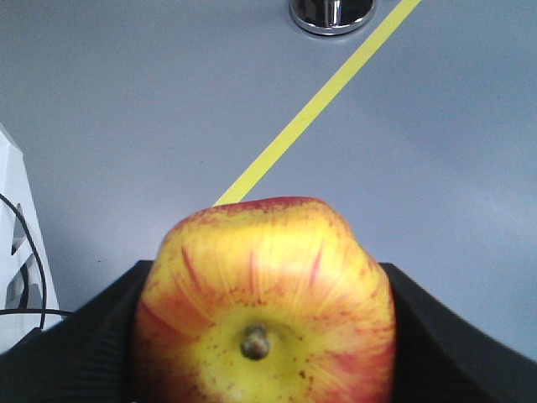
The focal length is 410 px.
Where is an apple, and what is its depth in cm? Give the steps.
Pixel: (265, 306)
Edge pixels: (139, 299), (392, 299)
Span in the image = 392 - 139 = 253 px
Physical span ≈ 5.9 cm
Depth = focal length · physical span / span in the image = 410 · 5.9 / 253 = 9.6 cm
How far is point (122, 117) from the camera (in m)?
1.43
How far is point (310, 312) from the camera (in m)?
0.09
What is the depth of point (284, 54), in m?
1.46
